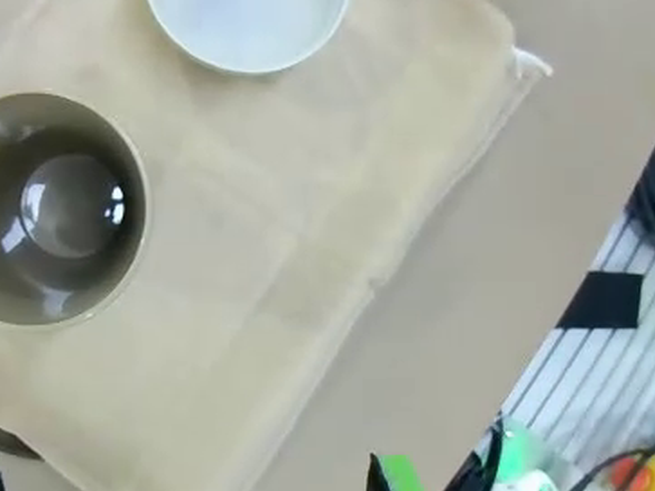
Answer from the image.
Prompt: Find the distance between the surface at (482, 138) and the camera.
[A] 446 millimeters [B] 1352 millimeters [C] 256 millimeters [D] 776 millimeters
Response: [A]

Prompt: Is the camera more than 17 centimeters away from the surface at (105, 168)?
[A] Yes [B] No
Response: [A]

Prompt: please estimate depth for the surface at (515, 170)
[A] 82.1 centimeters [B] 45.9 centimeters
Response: [B]

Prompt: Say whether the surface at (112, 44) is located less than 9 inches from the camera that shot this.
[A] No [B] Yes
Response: [A]

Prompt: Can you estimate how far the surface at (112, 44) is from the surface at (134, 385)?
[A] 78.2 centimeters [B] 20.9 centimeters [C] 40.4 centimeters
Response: [B]

